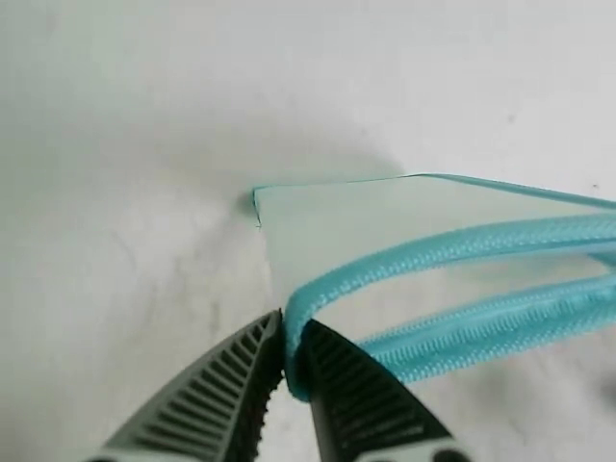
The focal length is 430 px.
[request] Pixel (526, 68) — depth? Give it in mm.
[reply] I'd estimate 357 mm.
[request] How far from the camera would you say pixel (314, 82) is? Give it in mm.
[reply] Around 331 mm.
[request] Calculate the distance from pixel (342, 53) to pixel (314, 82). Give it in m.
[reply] Somewhere around 0.033 m.
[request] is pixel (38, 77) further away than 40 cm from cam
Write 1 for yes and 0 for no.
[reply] 0
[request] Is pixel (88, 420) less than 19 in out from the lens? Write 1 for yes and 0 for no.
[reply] 1
